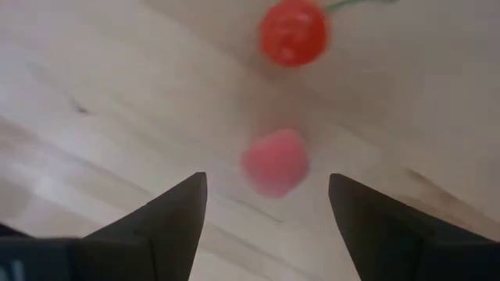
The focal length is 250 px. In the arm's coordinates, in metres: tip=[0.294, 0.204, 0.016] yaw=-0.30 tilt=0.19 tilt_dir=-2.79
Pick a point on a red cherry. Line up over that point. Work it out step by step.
Red cherry: pixel (294, 24)
Going straight down, the gripper lands at: (277, 163)
Gap right in the image ≈ 0.003 m
Gap up in the image ≈ 0.063 m
Image right, in the arm's axes = (cos(yaw), sin(yaw)) = (cos(-0.30), sin(-0.30)) = (0.955, -0.296)
Image up, in the arm's axes = (-sin(yaw), cos(yaw)) = (0.296, 0.955)
Move = gap right * image right + gap up * image up = 0.003 * (0.955, -0.296) + 0.063 * (0.296, 0.955) = (0.022, 0.059) m
Goal = tip + move = (0.294, 0.204) + (0.022, 0.059) = (0.316, 0.263) m
Distance to move = sqrt(0.022^2 + 0.059^2) = 0.063 m
Lined up to begin with (within 0.02 m)? 0.063 >= 0.02, so no
